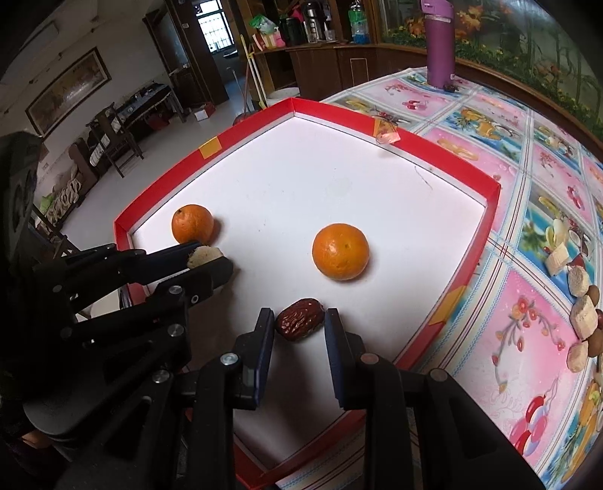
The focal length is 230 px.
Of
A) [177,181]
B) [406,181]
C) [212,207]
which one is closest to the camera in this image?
[406,181]

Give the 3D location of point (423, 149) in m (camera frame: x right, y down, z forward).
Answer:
(0.113, -0.095, 0.172)

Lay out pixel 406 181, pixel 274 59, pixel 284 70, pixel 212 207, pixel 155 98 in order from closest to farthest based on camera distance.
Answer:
pixel 406 181
pixel 212 207
pixel 274 59
pixel 284 70
pixel 155 98

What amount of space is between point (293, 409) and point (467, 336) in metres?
0.111

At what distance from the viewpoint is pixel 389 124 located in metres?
0.180

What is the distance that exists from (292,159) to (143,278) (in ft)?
0.555

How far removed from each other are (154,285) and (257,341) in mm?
118

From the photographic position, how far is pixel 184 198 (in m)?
0.217

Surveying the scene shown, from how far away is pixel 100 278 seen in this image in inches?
3.81

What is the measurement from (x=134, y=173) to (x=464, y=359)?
3.145 meters

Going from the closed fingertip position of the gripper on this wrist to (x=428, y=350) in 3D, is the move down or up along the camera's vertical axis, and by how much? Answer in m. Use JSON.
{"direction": "down", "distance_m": 0.019}

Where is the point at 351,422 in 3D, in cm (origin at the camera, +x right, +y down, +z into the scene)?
(2.3, 7.5, 8.2)

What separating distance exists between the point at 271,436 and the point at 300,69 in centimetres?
177.8

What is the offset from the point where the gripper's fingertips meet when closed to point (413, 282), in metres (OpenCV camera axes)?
(0.070, -0.019, 0.002)

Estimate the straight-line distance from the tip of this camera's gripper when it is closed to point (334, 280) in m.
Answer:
0.032

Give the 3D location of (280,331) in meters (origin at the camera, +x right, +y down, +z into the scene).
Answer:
(-0.009, 0.040, 0.117)

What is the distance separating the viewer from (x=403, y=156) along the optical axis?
0.191 meters

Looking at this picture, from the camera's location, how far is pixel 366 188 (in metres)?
0.178

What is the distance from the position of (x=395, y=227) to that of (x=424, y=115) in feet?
0.750

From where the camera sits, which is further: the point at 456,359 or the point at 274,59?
the point at 274,59

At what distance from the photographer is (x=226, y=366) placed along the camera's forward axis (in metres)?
0.074

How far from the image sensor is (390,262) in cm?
14.1

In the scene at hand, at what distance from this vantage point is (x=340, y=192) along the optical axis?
0.180 meters

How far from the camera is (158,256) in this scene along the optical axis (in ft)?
0.418

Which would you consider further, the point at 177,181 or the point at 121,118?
the point at 121,118

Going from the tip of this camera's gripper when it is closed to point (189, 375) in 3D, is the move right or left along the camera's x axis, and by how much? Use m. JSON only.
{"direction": "left", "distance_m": 0.041}

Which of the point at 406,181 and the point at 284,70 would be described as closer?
the point at 406,181
